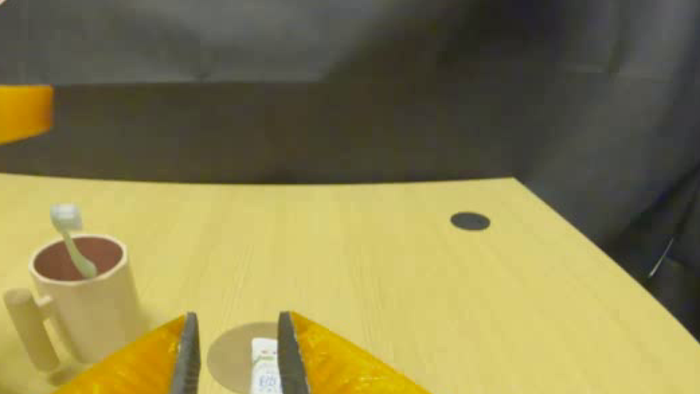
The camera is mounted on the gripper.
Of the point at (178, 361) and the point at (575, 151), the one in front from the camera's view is the point at (178, 361).
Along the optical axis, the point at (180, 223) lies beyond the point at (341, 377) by 42 centimeters.
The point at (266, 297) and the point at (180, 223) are 20 centimeters apart.
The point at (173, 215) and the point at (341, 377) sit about 50 centimeters from each other.
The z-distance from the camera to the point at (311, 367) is 11 centimeters.
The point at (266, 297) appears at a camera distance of 41 centimeters.
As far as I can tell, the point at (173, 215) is 55 centimeters from the camera.
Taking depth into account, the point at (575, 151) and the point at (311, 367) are 68 centimeters apart.
